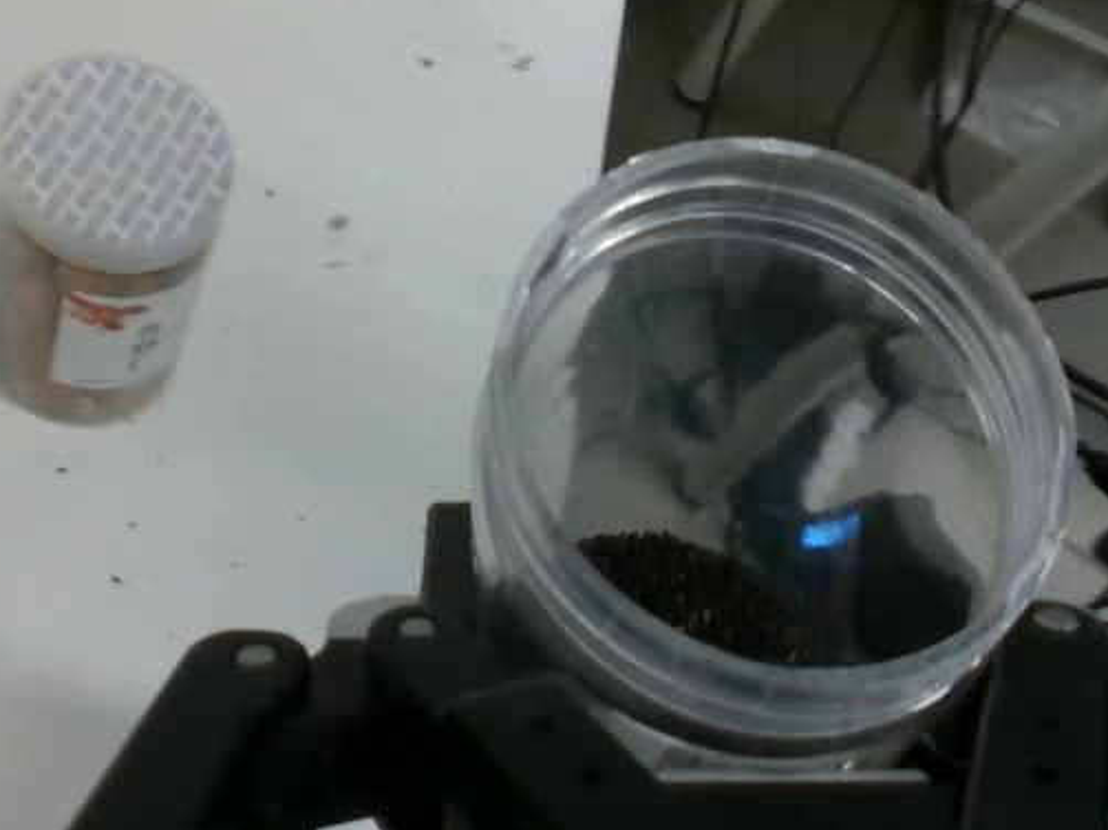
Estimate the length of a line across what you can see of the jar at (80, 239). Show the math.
True span ≈ 5.8 cm
Edges: (5, 239), (212, 239)
Apparent span = 212 - 5 = 207 px
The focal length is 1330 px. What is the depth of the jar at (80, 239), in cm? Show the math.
Distance from the camera = focal length · true span / apparent span = 1330 · 5.8 / 207 = 37.3 cm
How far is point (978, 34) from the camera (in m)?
1.482
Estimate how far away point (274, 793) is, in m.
0.135
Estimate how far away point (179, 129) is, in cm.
38.3
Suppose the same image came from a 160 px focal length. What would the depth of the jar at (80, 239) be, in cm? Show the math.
Distance from the camera = focal length · true span / apparent span = 160 · 5.8 / 207 = 4.5 cm
